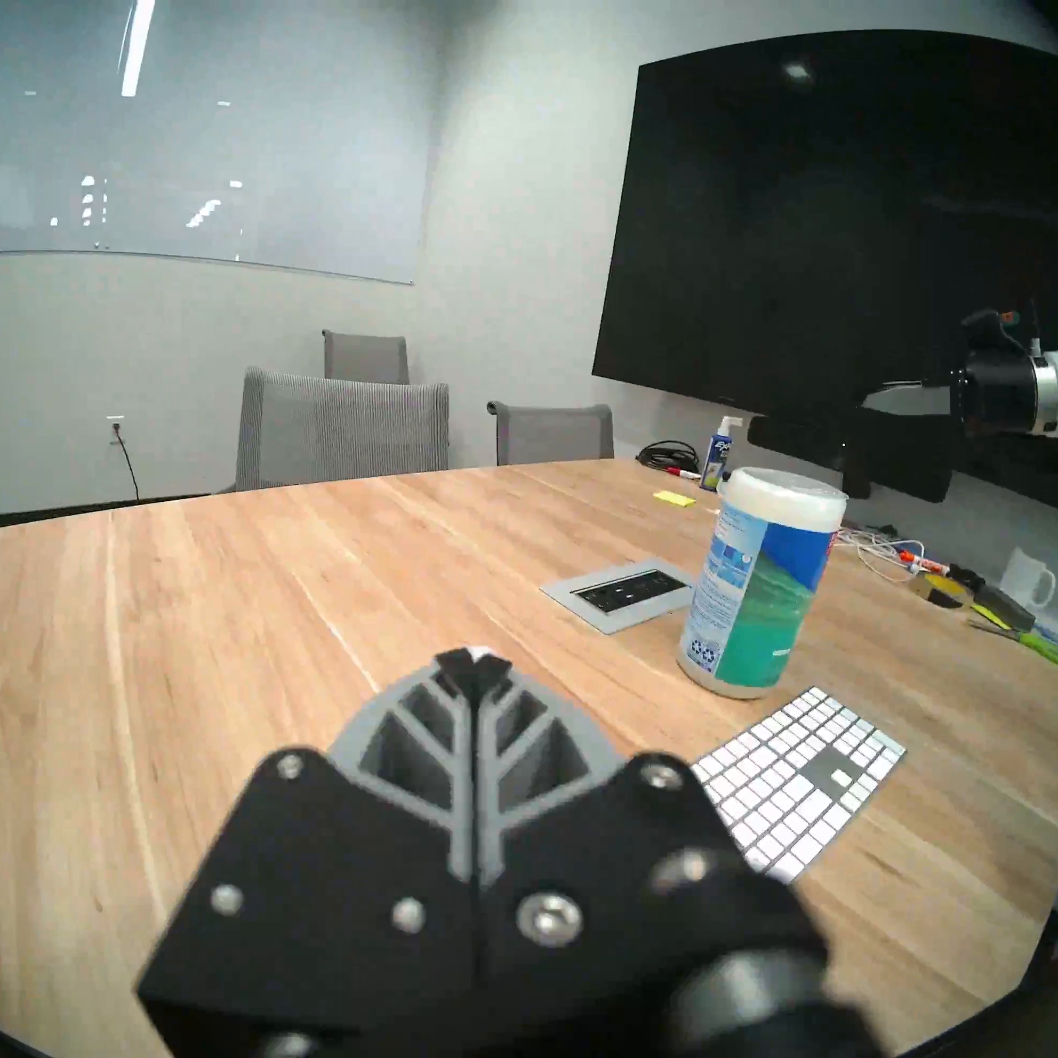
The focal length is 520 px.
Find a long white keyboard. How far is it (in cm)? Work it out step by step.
Location: (794, 777)
Edges: (749, 728), (846, 824)
Apparent span = sqrt((846 - 749)**2 + (824 - 728)**2) = 136 px
True span ~ 11.0 cm
Distance = focal length * true span / apparent span = 520 * 11.0 / 136 = 42.1 cm
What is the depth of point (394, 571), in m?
0.658
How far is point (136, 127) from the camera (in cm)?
175.5
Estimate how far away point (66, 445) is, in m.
2.070
